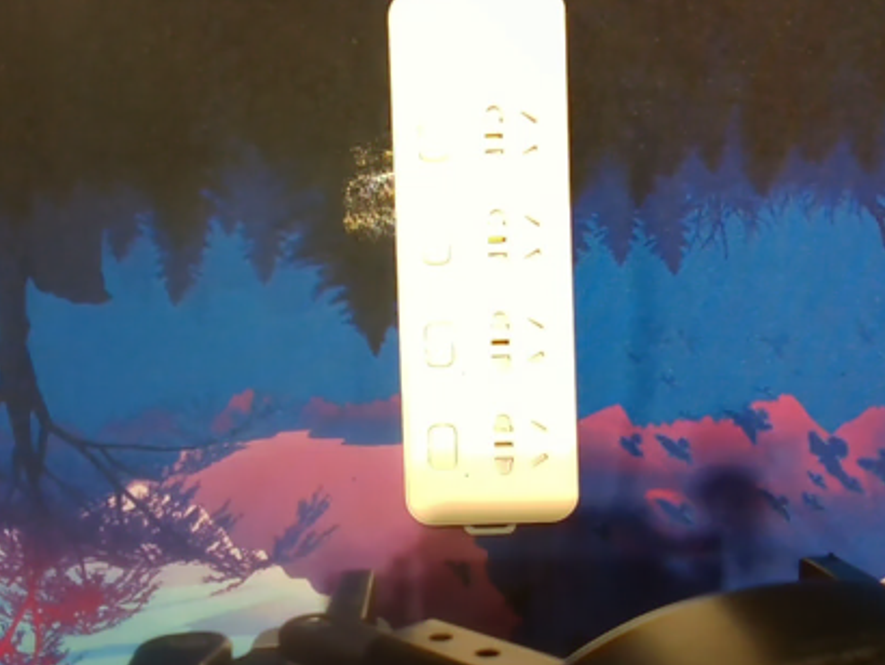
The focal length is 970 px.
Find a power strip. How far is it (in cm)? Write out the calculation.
Position in the image: (480, 89)
Opposite edges: (398, 257), (571, 252)
Span in the image = sqrt((571 - 398)**2 + (257 - 252)**2) = 173 px
Physical span ~ 7.0 cm
Depth = focal length * physical span / span in the image = 970 * 7.0 / 173 = 39.2 cm
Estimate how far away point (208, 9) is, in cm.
42.3
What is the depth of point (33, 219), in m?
0.426
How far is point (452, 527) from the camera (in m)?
0.427
